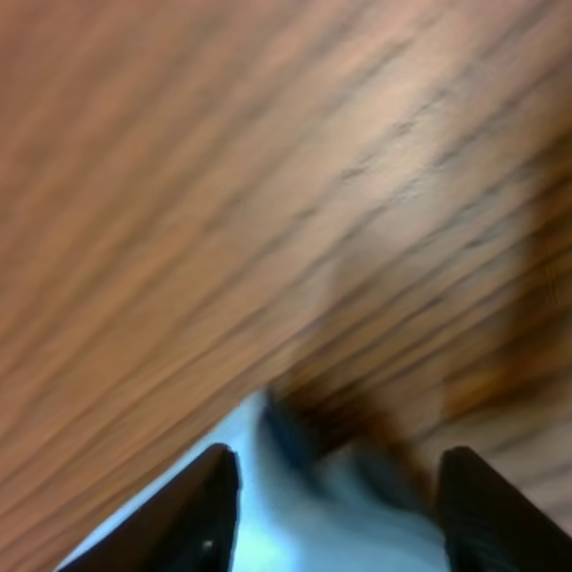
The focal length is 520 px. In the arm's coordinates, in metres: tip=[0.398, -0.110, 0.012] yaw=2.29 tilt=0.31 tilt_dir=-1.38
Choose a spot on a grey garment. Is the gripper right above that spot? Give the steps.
Grey garment: pixel (329, 531)
Where the gripper would land: (359, 421)
Gap right in the picture ~ -0.005 m
Gap up in the picture ~ -0.022 m
Picture right, in the arm's axes = (cos(yaw), sin(yaw)) = (cos(2.29), sin(2.29)) = (-0.659, 0.752)
Picture up, in the arm's axes = (-sin(yaw), cos(yaw)) = (-0.752, -0.659)
Move = gap right * picture right + gap up * picture up = -0.005 * (-0.659, 0.752) + (-0.022) * (-0.752, -0.659) = (0.020, 0.011) m
New position = tip + move = (0.398, -0.110) + (0.020, 0.011) = (0.418, -0.099) m
Distance to move = sqrt(0.020**2 + 0.011**2) = 0.023 m
Lined up (within 0.02 m)? 0.023 >= 0.02, so no
